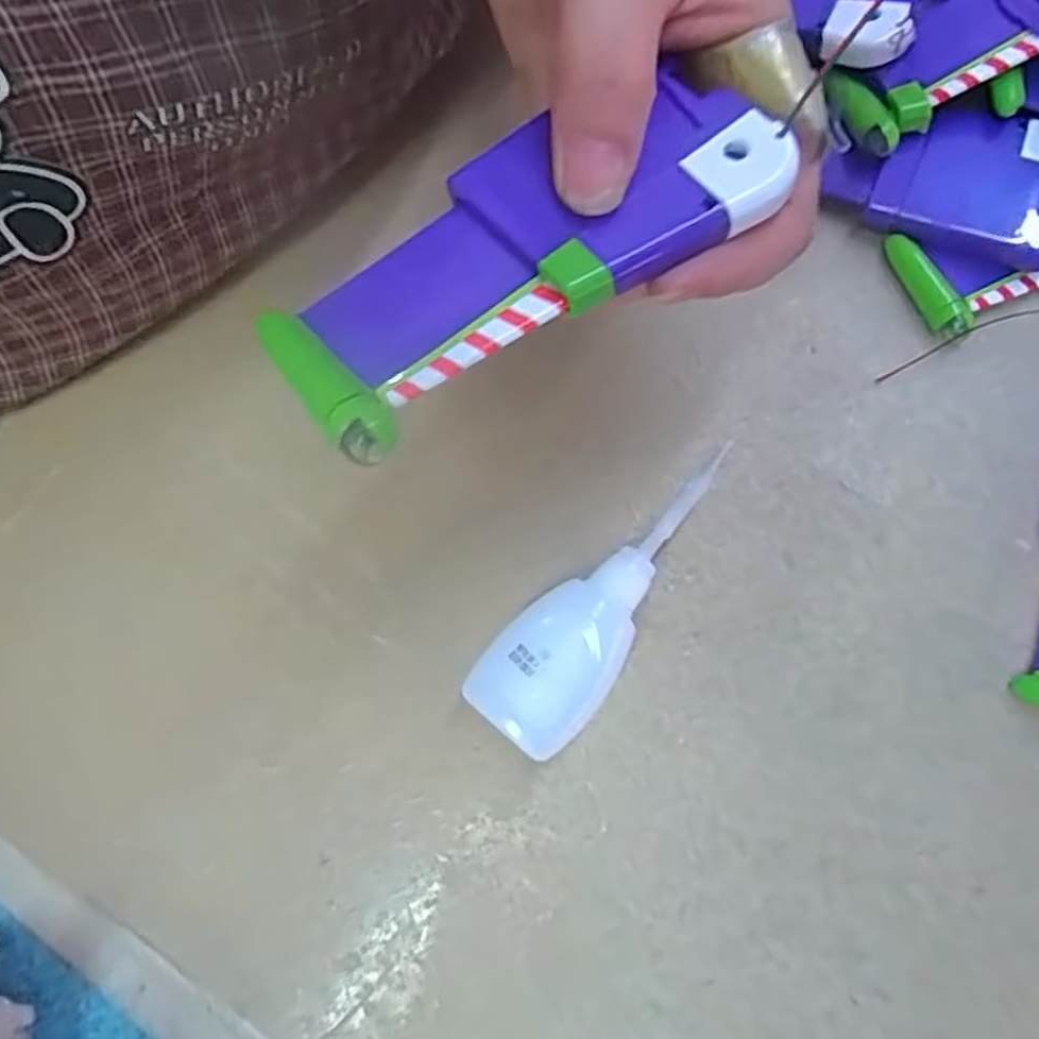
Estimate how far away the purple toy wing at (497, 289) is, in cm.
16.9
